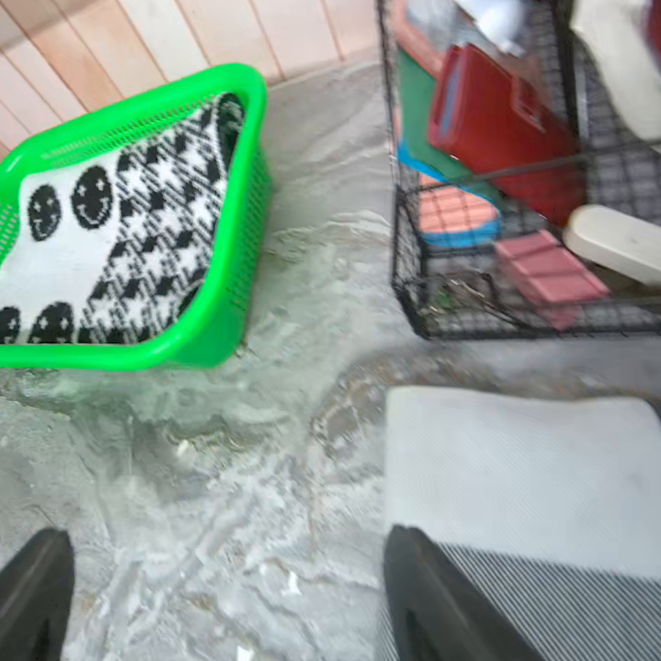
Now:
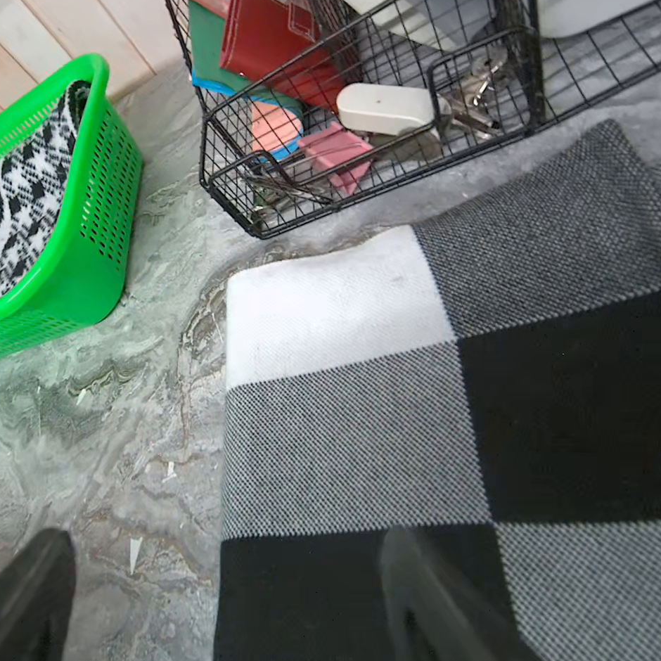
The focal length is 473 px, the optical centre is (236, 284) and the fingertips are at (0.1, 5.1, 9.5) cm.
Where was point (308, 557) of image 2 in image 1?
out of view
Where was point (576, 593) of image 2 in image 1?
out of view
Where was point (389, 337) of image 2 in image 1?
[622, 551]
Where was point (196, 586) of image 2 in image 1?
out of view
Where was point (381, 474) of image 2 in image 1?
out of view
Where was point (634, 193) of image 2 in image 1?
out of view
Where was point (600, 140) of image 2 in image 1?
out of view
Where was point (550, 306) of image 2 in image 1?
out of view
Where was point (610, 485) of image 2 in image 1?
out of view
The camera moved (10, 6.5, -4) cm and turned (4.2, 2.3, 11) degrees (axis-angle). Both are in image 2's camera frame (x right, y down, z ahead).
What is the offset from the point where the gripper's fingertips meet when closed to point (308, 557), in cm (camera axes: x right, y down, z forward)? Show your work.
Match in image 1: out of view, so can't triangulate
Depth by eye ≈ 22.2 cm
Right of the camera ≈ 3.4 cm
Down from the camera ≈ 12.0 cm
Offset = (right, down, depth) - fingertips = (3.4, 12.0, 22.2) - (0.1, 5.1, 9.5) = (3.3, 6.9, 12.7) cm
Between the fingers? no
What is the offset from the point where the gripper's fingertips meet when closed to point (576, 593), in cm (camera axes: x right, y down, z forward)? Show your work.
Match in image 1: out of view, so can't triangulate
Depth by eye ≈ 16.6 cm
Right of the camera ≈ 12.0 cm
Down from the camera ≈ 10.1 cm
Offset = (right, down, depth) - fingertips = (12.0, 10.1, 16.6) - (0.1, 5.1, 9.5) = (11.9, 5.0, 7.1) cm
Between the fingers? no
